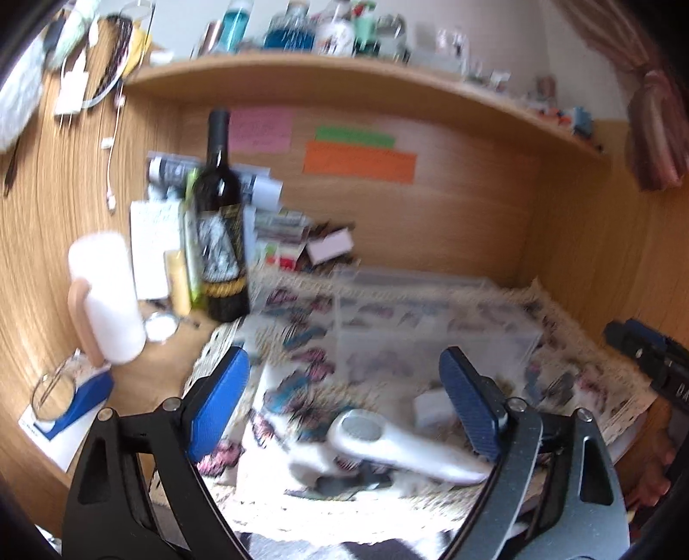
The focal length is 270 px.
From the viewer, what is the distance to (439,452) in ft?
0.555

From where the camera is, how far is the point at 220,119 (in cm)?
25.5

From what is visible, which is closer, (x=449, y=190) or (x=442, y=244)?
(x=449, y=190)

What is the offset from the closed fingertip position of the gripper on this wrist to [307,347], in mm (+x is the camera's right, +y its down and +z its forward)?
(-45, 50, 183)

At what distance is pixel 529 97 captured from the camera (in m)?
0.322

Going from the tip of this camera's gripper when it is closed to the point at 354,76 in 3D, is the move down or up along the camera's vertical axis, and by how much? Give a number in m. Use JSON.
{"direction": "up", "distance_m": 0.267}

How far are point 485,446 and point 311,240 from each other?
40.3 cm

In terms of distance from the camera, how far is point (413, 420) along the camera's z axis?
228mm

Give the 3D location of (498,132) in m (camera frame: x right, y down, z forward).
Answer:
(0.267, -0.253, 0.351)

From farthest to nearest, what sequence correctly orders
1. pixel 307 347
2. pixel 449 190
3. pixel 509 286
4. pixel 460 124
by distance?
pixel 509 286 > pixel 449 190 > pixel 460 124 > pixel 307 347

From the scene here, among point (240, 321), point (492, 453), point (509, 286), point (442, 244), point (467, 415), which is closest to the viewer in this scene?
point (492, 453)

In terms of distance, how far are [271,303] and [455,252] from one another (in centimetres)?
39.0

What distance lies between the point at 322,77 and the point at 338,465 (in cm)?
40.3

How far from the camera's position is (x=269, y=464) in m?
0.168

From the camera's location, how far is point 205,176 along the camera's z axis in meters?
0.274

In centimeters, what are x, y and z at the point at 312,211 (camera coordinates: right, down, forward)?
(-6.0, -12.5, 48.5)

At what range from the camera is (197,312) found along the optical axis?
0.362m

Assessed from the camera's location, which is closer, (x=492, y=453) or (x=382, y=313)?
(x=492, y=453)

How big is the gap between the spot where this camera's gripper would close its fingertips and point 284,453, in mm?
131

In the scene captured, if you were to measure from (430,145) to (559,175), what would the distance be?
299 mm

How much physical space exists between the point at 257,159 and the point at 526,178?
574mm

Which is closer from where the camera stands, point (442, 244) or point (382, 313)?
point (382, 313)

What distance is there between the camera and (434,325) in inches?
15.65

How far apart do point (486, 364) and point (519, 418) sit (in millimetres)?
259

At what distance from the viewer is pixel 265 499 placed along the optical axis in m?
0.137

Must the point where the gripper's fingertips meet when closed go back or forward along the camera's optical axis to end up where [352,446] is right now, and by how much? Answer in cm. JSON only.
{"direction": "forward", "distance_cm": 4.0}

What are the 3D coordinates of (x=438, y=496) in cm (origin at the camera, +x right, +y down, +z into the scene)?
(7.5, 17.4, 14.7)
